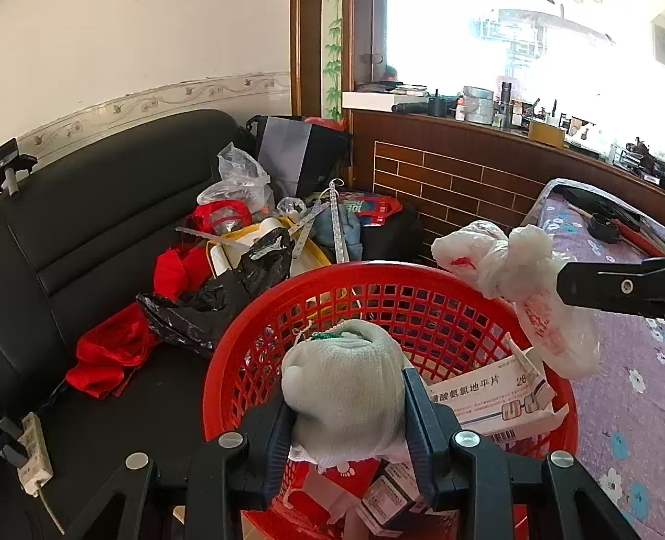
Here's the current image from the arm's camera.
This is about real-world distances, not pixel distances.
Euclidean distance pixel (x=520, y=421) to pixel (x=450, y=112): 38.3in
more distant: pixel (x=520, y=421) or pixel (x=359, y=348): pixel (x=520, y=421)
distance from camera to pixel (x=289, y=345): 8.8in
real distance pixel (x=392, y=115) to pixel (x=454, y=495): 42.0in
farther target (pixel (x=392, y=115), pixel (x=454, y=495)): pixel (x=392, y=115)
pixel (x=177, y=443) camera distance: 18.5in
